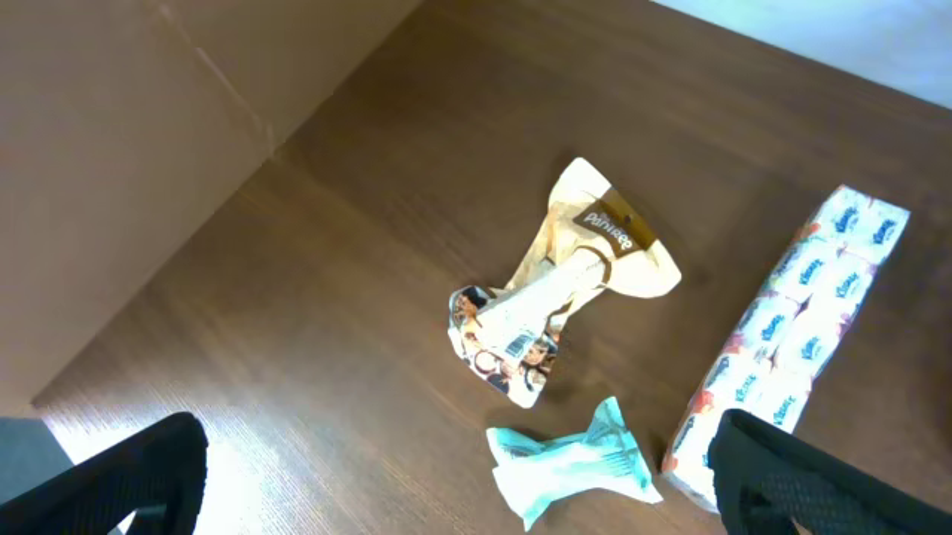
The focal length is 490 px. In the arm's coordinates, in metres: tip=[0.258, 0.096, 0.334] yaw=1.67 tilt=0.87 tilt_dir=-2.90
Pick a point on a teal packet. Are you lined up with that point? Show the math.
Teal packet: pixel (546, 470)
Going straight down, the gripper lands at: (536, 467)
Offset right in the image ≈ 0.008 m
Offset up in the image ≈ -0.002 m
Image right, in the arm's axes = (cos(yaw), sin(yaw)) = (cos(1.67), sin(1.67)) = (-0.099, 0.995)
Image up, in the arm's axes = (-sin(yaw), cos(yaw)) = (-0.995, -0.099)
Move = offset right × image right + offset up × image up = 0.008 × (-0.099, 0.995) + (-0.002) × (-0.995, -0.099) = (0.001, 0.008) m
New position = tip + move = (0.258, 0.096) + (0.001, 0.008) = (0.259, 0.104) m
Distance to move = √(0.001² + 0.008²) = 0.008 m
Lined up (within 0.02 m)? 0.008 < 0.02, so yes
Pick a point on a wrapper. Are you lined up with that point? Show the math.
Wrapper: pixel (795, 324)
Going straight down, the gripper lands at: (536, 467)
Offset right in the image ≈ 0.196 m
Offset up in the image ≈ 0.099 m
Image right, in the arm's axes = (cos(yaw), sin(yaw)) = (cos(1.67), sin(1.67)) = (-0.099, 0.995)
Image up, in the arm's axes = (-sin(yaw), cos(yaw)) = (-0.995, -0.099)
Move = offset right × image right + offset up × image up = 0.196 × (-0.099, 0.995) + 0.099 × (-0.995, -0.099) = (-0.118, 0.185) m
New position = tip + move = (0.258, 0.096) + (-0.118, 0.185) = (0.140, 0.281) m
Distance to move = √((-0.118)² + 0.185²) = 0.219 m
Lined up (within 0.02 m)? 0.219 ≥ 0.02, so no
